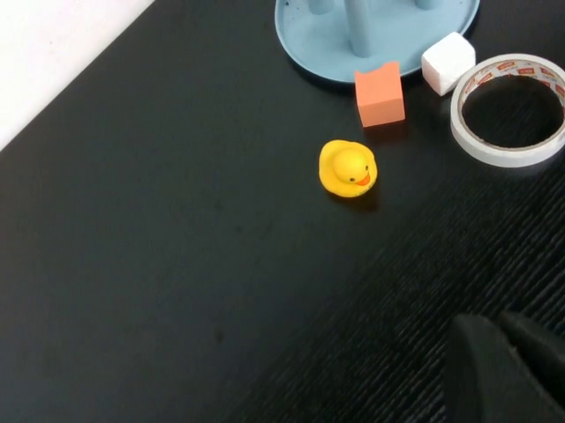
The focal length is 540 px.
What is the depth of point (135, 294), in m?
0.489
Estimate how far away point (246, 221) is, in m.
0.490
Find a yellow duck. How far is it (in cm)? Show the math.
Position in the image: (348, 166)
Edges: (320, 168), (376, 168)
Size in the image = 376 - 320 = 56 px
Actual size ~ 5.0 cm
Depth = focal length * actual size / size in the image = 540 * 5.0 / 56 = 48.2 cm
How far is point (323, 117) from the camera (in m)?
0.516
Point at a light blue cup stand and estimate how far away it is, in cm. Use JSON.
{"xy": [334, 39], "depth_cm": 54.9}
